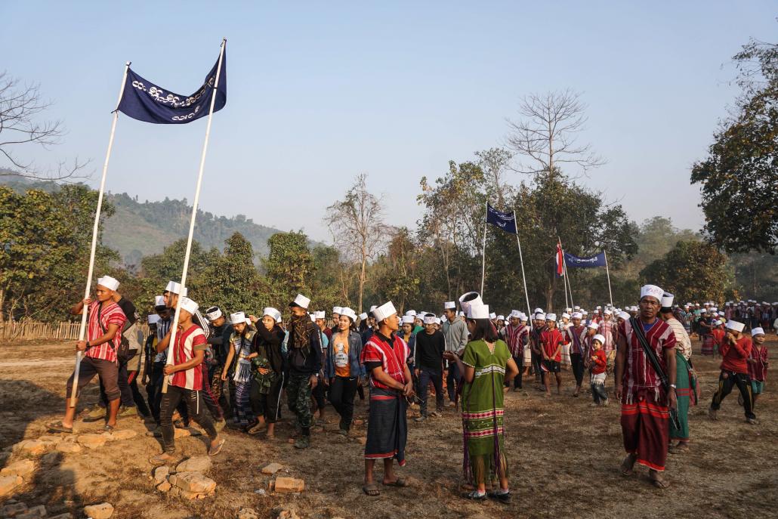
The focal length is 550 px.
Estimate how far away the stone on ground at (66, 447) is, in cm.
620.3
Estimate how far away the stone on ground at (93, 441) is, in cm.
647.3
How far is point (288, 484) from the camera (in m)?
5.652
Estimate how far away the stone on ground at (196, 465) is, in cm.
604.3
